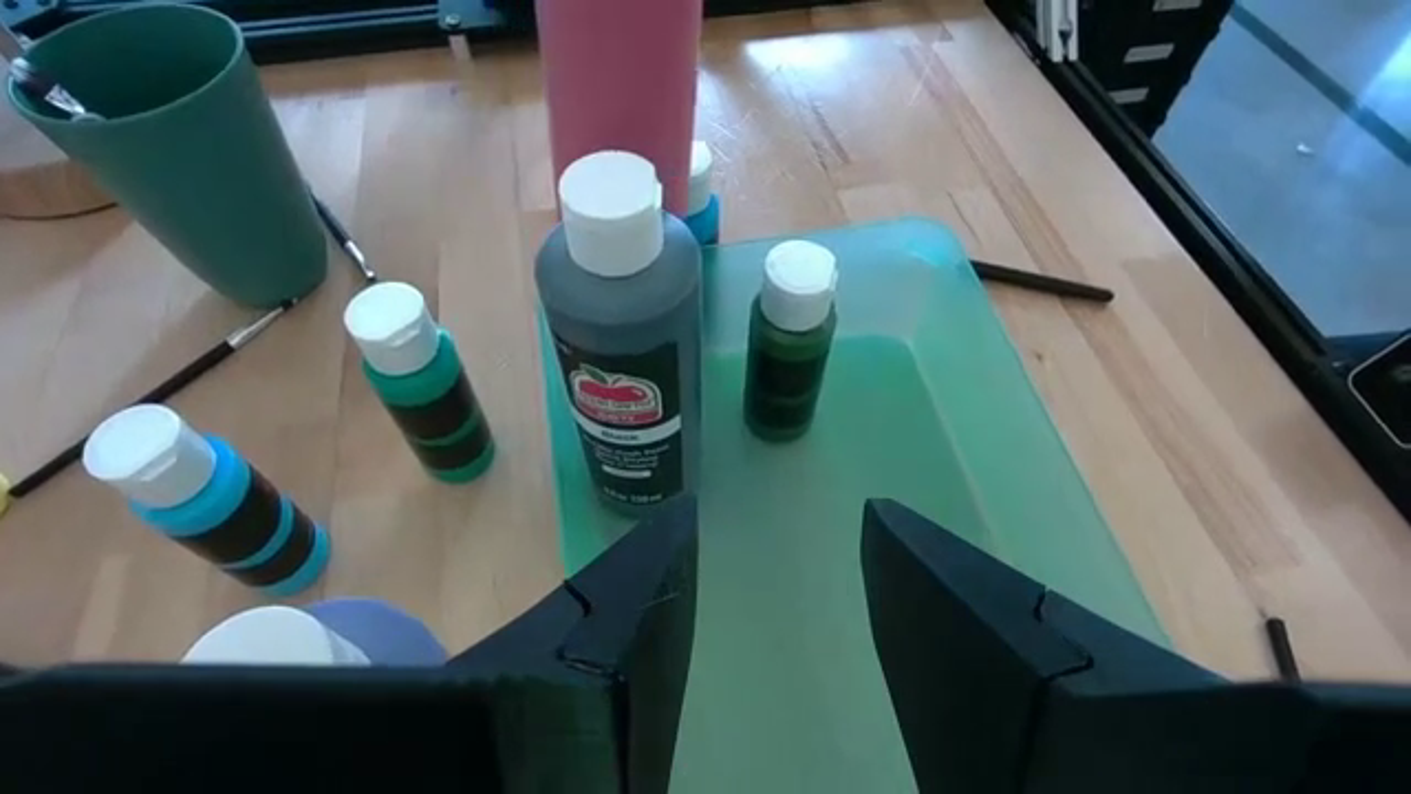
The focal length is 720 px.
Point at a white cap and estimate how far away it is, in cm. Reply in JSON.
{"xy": [611, 215], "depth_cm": 18.0}
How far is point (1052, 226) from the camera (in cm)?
41.9
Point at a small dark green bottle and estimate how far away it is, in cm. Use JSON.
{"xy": [788, 342], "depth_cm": 27.5}
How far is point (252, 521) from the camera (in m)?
0.25
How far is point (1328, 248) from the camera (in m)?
1.62
